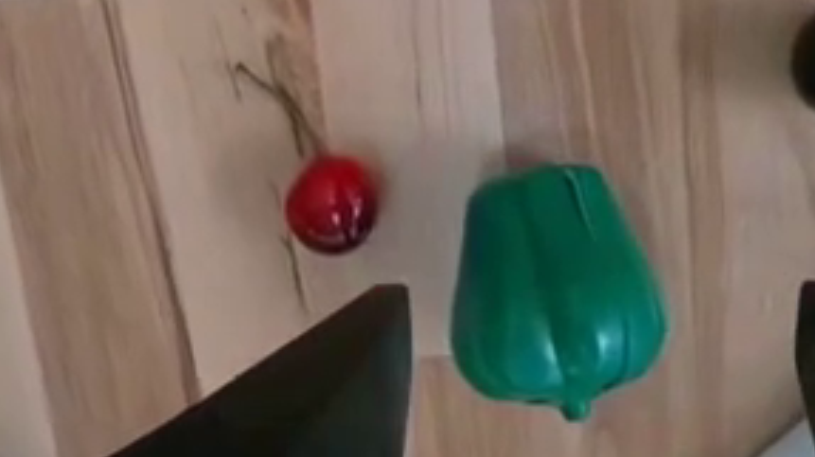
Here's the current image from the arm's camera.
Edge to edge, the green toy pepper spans 4.6 centimeters.
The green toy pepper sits 19.3 centimeters from the camera.
